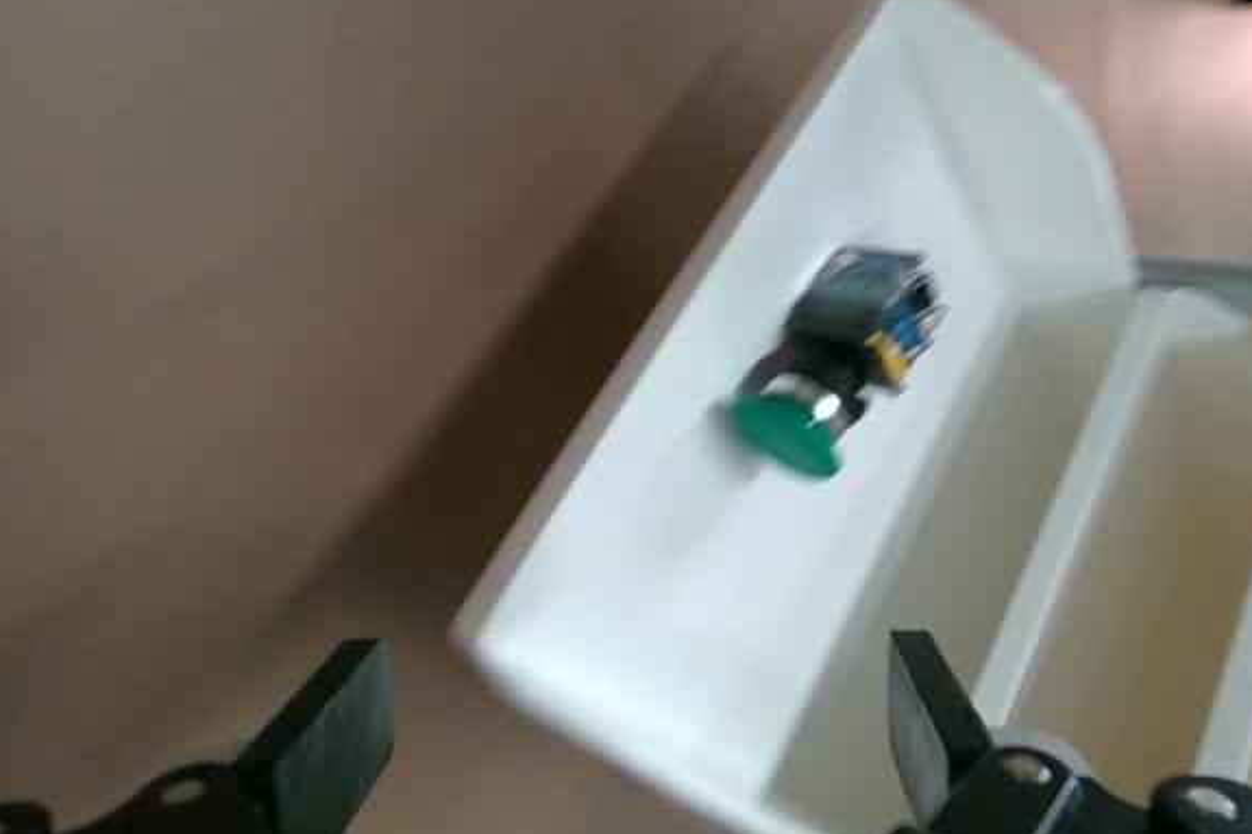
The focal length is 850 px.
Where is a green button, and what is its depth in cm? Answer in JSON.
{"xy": [774, 423], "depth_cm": 27.0}
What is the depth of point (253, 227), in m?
0.236
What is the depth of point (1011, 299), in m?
0.394
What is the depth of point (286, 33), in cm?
23.3
